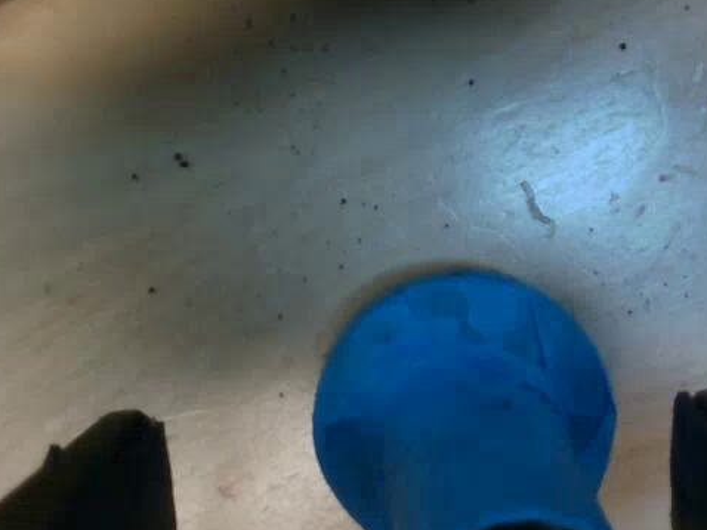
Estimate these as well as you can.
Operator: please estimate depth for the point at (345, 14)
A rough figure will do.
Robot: About 14 cm from the camera.
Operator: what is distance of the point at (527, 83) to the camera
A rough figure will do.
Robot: Approximately 15 cm.
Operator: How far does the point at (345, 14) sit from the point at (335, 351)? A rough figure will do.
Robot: Looks like 5 cm.
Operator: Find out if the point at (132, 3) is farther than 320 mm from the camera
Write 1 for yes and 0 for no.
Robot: 0
